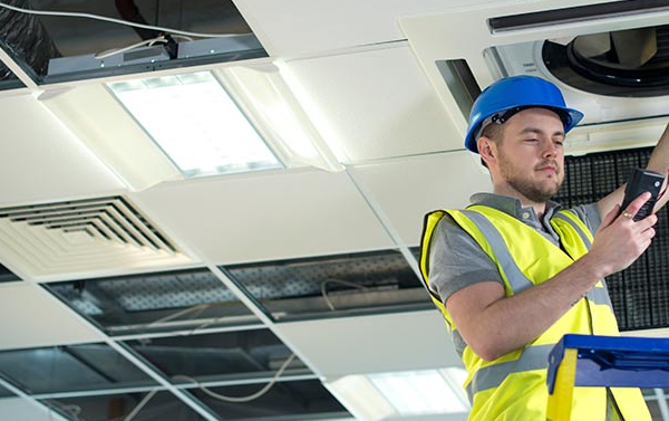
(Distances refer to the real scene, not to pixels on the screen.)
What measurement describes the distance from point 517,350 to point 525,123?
644 millimetres

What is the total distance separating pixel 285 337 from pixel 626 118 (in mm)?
2164

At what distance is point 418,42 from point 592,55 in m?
0.48

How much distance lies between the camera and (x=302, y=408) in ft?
19.0

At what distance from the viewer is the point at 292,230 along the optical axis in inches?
167

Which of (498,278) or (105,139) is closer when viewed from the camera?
(498,278)

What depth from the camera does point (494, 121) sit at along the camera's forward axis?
276 centimetres

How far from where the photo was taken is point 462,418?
19.1 ft

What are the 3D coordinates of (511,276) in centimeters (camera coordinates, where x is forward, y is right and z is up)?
(237, 36, -13)

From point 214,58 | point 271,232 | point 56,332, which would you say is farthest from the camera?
point 56,332

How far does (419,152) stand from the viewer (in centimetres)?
369

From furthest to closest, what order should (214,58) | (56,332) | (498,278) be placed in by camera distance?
(56,332)
(214,58)
(498,278)

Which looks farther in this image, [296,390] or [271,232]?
[296,390]

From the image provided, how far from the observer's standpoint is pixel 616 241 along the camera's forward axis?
6.97 feet

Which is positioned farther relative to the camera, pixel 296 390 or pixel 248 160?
pixel 296 390

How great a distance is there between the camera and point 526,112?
8.90 feet

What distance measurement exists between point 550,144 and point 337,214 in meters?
1.55

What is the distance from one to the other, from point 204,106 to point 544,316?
1709 millimetres

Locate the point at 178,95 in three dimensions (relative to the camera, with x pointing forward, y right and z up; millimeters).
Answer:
(3566, -461, 341)

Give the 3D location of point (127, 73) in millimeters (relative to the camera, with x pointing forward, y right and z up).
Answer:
(3439, -590, 392)

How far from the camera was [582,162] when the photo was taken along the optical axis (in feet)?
10.8

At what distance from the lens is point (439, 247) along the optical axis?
2.44m

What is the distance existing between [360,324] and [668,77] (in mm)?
2053
